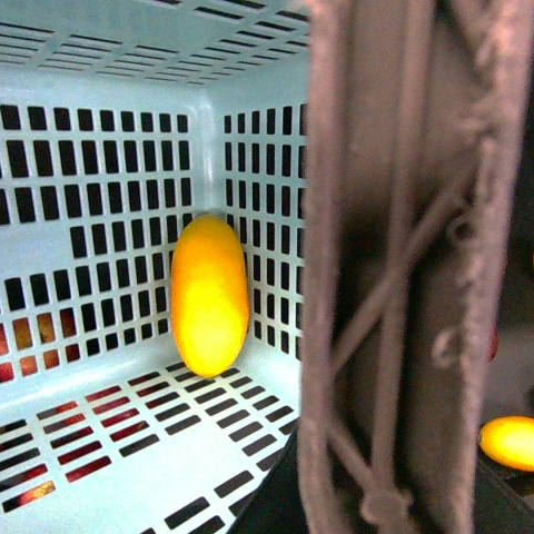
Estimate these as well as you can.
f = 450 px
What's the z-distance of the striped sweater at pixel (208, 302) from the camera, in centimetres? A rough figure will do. Not in view.
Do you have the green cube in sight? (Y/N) N.
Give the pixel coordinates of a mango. (209, 296)
